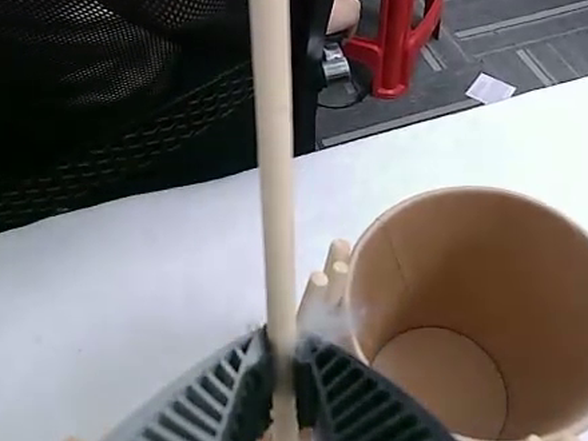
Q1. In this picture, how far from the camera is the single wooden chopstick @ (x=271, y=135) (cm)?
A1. 11.2

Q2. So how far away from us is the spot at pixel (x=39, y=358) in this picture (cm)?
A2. 33.6

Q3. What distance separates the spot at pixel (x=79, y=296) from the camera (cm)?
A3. 35.7

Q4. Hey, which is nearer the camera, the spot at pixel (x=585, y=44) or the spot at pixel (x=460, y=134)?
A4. spot at pixel (x=460, y=134)

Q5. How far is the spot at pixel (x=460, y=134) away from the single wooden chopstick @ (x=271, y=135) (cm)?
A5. 33.5

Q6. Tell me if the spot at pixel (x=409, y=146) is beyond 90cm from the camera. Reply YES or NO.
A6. NO

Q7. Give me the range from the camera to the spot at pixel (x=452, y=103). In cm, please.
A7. 144.8

